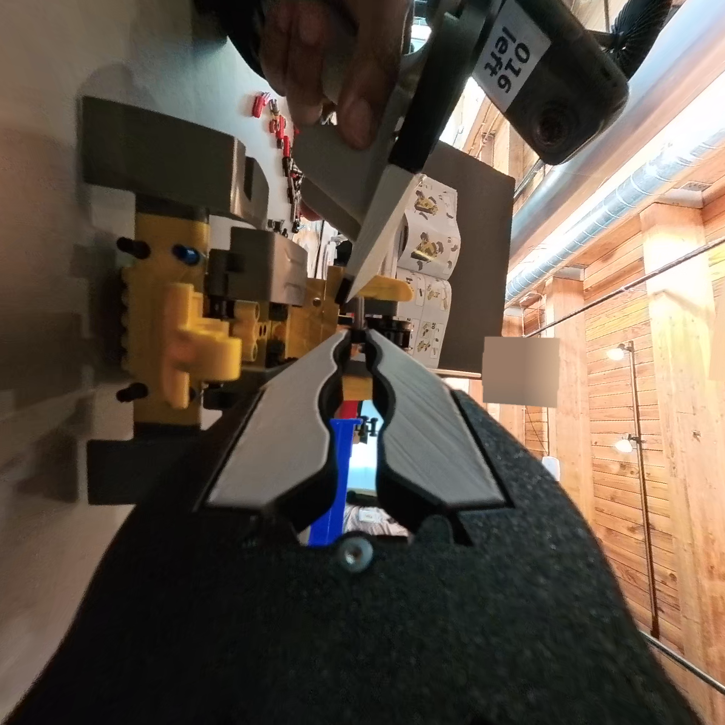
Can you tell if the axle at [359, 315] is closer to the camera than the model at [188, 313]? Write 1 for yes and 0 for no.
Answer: 0
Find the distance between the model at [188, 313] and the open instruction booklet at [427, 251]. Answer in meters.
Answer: 0.538
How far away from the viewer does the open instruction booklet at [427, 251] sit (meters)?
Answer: 0.562
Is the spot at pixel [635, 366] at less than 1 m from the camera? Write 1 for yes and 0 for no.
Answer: 0
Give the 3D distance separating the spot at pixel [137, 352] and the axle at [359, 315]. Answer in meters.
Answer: 0.091
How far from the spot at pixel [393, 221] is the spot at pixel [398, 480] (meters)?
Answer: 0.117
